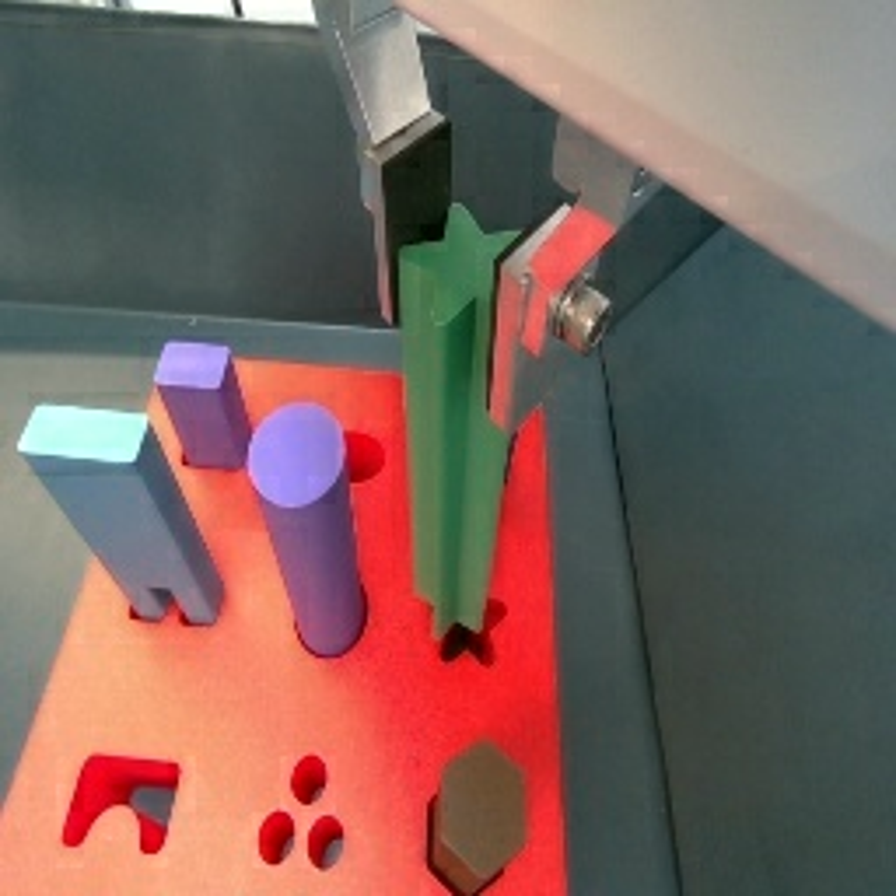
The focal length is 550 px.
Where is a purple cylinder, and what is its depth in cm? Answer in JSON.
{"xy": [295, 460], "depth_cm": 18.2}
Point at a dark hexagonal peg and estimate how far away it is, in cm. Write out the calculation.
Pixel: (477, 824)
Endpoints: (432, 819), (523, 819)
Size in the image = 523 - 432 = 91 px
True size: about 3.1 cm
Distance from the camera = focal length * true size / size in the image = 550 * 3.1 / 91 = 18.7 cm
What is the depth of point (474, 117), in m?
0.339
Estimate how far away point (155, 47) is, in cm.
32.5
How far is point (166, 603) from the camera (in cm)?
25.8
